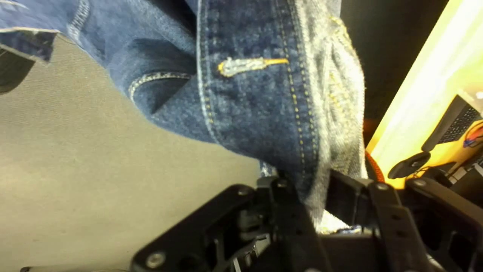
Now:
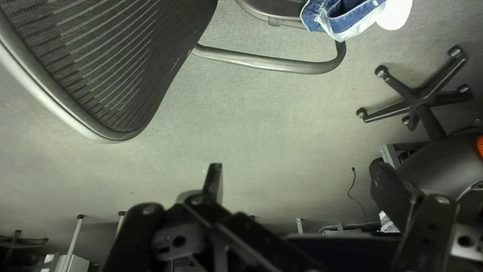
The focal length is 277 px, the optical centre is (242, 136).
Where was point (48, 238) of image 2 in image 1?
out of view
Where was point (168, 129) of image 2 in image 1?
[73, 154]
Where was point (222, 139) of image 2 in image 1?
[135, 158]
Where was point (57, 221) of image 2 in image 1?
out of view
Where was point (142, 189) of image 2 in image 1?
[51, 231]
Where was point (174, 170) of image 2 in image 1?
[87, 202]
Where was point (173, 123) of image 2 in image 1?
[77, 147]
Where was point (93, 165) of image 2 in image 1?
out of view
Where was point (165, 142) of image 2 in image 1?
[71, 170]
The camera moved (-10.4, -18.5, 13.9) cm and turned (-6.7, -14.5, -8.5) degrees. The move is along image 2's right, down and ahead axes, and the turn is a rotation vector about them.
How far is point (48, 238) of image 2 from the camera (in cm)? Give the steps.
Match in image 1: out of view, so can't triangulate
Estimated depth ~ 369.9 cm
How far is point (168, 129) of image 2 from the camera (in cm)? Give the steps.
Match in image 1: (73, 154)
Lens distortion: small
With the camera's turn undone = (73, 154) rotated by (6.7, 14.5, 8.5) degrees = (159, 104)
Parallax in y = 104 - 129 = -25 px
Pixels from centre = 104 - 136 = -32 px
Depth = (focal length * move down - pixels from centre * move ahead) / parallax = (277 * (-18.5) - (-32) * 13.9) / (-25) = (-5124.5 - (-444.8)) / (-25) = -4679.7 / (-25) = 187.2 cm
